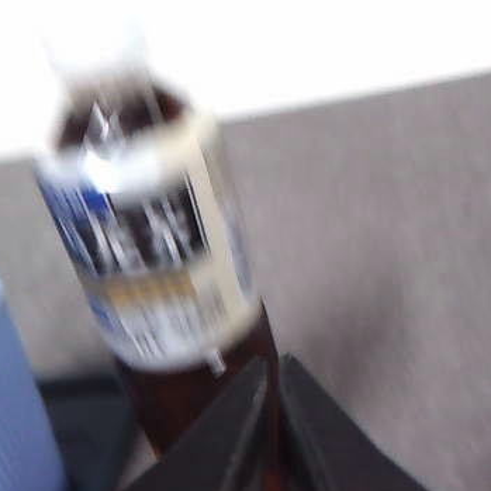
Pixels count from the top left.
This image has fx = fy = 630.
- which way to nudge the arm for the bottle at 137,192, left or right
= left
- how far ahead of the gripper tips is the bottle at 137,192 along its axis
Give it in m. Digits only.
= 0.065
